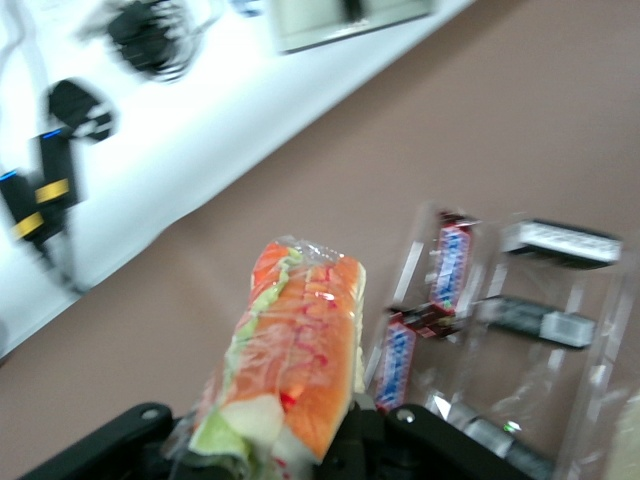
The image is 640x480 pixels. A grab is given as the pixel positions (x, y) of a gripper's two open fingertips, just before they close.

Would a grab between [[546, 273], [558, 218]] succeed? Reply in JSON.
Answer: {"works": true}

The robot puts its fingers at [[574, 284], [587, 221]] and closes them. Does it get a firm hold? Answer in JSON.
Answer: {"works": true}

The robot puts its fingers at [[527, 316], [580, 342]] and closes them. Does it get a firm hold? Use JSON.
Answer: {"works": false, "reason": "finger_hits_object"}

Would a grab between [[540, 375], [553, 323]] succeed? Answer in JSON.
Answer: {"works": false, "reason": "finger_hits_object"}

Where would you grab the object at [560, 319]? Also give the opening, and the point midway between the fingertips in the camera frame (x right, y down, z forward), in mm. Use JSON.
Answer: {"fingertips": [[520, 349], [535, 292]], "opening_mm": 55, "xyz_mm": [190, 75, 357]}

